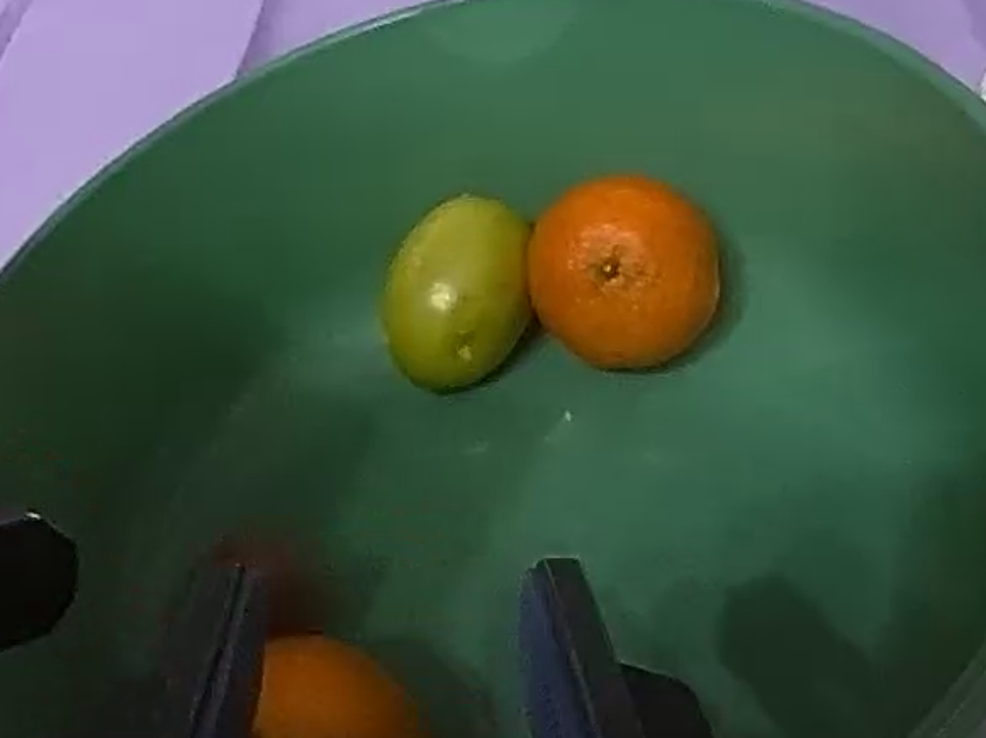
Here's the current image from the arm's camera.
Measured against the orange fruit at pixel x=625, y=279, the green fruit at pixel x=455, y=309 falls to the left in the image.
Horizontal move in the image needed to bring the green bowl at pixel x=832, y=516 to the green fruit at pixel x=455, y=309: left.
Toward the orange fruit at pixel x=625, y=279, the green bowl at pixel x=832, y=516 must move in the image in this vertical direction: up.
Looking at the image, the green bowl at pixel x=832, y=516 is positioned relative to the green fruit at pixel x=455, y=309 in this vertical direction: down.
